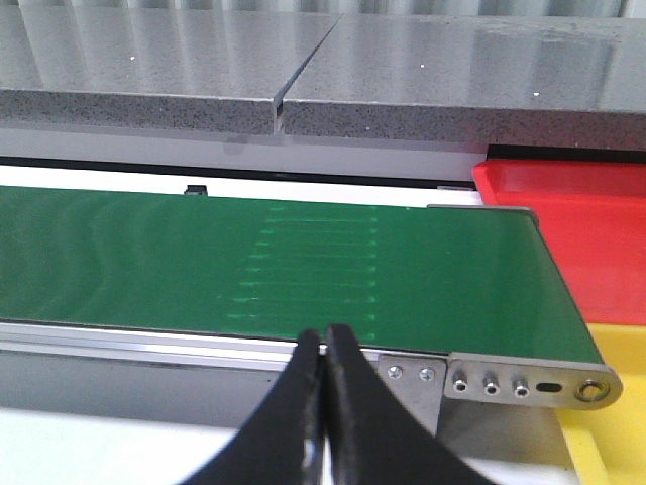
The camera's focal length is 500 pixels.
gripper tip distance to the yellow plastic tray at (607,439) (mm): 251
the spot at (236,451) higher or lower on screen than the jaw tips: lower
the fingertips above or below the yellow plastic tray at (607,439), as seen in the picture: above
